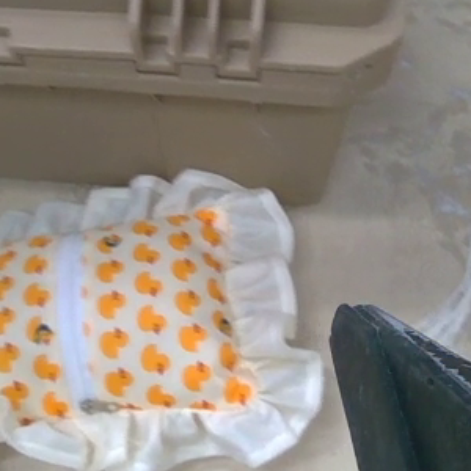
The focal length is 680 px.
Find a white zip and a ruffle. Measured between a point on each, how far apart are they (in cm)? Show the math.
White zip: at (69, 330), depth ≈ 37.9 cm
Ruffle: at (129, 443), depth ≈ 35.9 cm
Difference across the image ≈ 6.7 cm
Depth difference = 37.9 - 35.9 = 2.0 cm
Straight-line distance = √(difference across the image² + depth difference²) = √(6.7² + 2.0²) = 7.0 cm
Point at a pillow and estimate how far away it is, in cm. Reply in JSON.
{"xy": [112, 311], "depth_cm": 38.1}
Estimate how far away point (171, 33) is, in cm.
30.7
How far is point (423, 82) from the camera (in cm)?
52.8
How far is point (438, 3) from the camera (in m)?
0.57
